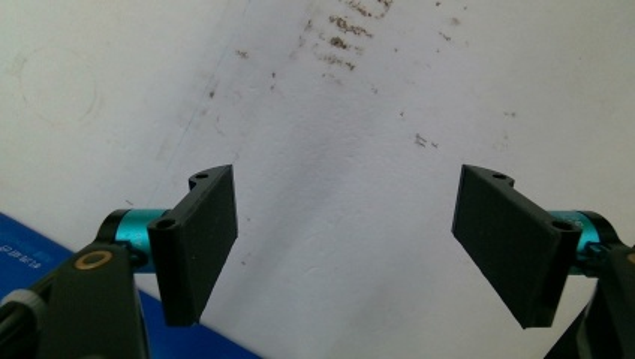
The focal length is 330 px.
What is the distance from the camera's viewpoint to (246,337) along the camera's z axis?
0.762 feet

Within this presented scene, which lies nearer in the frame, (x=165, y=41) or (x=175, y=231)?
(x=175, y=231)

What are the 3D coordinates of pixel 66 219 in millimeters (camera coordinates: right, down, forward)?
(-173, 28, 223)

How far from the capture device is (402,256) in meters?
0.221

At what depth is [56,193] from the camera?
8.67 inches

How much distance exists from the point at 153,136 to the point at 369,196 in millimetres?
148

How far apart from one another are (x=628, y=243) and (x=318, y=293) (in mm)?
212

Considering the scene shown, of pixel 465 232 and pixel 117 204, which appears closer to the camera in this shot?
pixel 465 232

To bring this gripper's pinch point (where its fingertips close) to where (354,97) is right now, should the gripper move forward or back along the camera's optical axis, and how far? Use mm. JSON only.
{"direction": "forward", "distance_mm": 94}

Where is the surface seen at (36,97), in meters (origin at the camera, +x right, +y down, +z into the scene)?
(-0.184, -0.053, 0.211)

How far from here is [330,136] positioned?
0.690 ft

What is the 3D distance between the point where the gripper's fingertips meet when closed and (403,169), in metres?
0.111

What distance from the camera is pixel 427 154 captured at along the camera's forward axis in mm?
211

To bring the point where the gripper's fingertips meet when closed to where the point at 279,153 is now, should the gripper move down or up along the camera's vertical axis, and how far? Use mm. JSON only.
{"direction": "up", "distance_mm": 23}

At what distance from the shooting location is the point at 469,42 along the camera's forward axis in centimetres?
20.0

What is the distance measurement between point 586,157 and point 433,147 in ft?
0.326

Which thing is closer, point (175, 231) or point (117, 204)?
point (175, 231)

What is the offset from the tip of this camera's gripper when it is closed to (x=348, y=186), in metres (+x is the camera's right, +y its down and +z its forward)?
(0.011, -0.002, 0.102)

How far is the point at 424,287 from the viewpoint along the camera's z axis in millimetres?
224

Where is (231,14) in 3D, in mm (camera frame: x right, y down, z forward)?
(-53, -102, 201)

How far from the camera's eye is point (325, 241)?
0.221 m

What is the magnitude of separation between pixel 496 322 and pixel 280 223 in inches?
6.58

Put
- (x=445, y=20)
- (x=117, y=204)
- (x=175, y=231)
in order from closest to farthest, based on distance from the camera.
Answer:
(x=175, y=231)
(x=445, y=20)
(x=117, y=204)

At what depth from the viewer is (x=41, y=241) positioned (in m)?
0.218

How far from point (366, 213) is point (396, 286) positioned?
0.057 metres

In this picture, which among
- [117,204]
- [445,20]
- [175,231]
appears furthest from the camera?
[117,204]

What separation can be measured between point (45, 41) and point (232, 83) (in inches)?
4.84
